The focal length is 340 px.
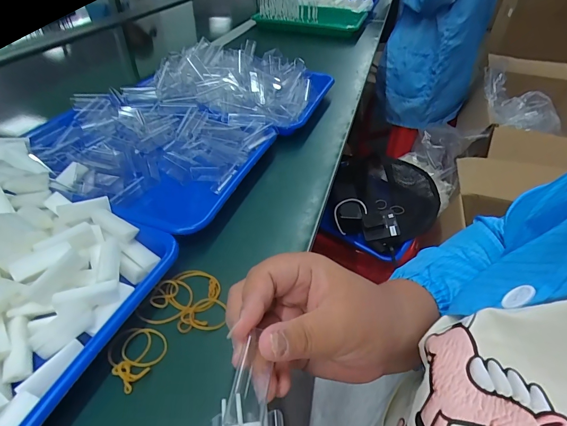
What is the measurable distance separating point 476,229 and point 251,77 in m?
0.401

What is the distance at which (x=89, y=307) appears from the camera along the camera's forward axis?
26.2 cm

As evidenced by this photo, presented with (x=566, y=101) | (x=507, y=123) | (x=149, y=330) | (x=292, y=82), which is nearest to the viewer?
(x=149, y=330)

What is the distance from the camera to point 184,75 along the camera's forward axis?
0.534 m

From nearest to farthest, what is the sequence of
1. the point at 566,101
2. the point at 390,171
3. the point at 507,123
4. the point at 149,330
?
the point at 149,330 → the point at 390,171 → the point at 507,123 → the point at 566,101

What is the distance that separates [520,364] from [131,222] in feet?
1.071

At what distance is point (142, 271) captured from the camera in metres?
0.308

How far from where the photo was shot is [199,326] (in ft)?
0.934

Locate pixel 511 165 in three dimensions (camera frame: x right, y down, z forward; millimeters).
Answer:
(629, -130, 933)

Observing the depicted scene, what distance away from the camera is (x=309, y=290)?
237 millimetres

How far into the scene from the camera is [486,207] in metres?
0.791

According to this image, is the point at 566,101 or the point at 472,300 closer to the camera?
the point at 472,300

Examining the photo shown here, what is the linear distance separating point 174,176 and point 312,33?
754 mm

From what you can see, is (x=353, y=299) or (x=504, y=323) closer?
(x=504, y=323)

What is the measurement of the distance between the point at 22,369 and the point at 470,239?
1.340ft

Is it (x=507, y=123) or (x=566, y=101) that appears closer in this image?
(x=507, y=123)

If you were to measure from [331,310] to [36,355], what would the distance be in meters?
0.220

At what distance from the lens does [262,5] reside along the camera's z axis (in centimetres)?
98.1

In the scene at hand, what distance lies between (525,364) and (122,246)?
317 millimetres

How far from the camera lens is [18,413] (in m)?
0.215

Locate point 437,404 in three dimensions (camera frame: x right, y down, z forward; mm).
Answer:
(79, 98, 174)

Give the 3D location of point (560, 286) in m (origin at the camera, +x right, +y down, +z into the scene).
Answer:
(0.140, 0.037, 0.171)

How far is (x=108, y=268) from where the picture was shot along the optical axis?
1.009 ft
